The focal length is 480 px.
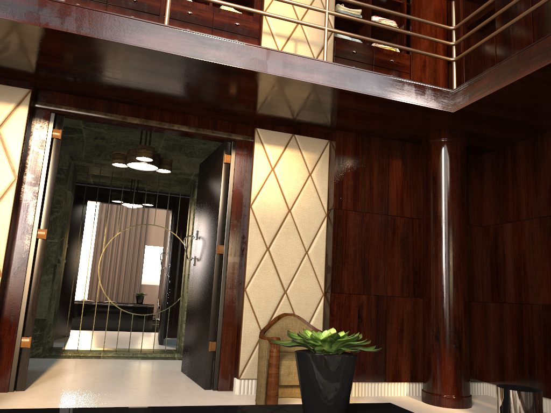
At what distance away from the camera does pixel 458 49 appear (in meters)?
4.12

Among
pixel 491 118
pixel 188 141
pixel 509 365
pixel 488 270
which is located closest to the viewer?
pixel 491 118

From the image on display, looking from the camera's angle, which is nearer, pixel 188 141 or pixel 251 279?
pixel 251 279

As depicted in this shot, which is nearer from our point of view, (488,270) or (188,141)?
(488,270)

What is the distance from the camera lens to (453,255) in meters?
3.33

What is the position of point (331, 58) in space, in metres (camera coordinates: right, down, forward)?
(0.44, -1.18, 3.81)

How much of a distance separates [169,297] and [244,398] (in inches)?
83.8

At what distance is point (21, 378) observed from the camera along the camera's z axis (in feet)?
9.60

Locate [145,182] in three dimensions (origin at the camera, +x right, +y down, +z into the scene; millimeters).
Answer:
(-1388, -260, 5077)

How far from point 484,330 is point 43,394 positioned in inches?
125

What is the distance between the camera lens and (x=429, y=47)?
13.8ft

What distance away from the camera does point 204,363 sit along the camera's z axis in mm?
3356

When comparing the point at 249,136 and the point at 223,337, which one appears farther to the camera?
the point at 249,136

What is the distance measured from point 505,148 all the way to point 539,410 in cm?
312

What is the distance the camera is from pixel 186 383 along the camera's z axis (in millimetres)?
3460

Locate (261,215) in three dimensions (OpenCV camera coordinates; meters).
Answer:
(-0.10, 0.06, 3.41)

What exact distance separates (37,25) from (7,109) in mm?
812

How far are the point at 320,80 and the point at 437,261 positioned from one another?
1508mm

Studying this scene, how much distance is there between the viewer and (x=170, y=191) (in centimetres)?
515

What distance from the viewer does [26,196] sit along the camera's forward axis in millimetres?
3059

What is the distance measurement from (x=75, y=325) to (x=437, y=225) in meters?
3.50

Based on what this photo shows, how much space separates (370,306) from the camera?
3475 mm

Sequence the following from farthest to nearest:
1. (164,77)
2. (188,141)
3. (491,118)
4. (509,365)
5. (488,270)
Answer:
(188,141), (488,270), (509,365), (491,118), (164,77)
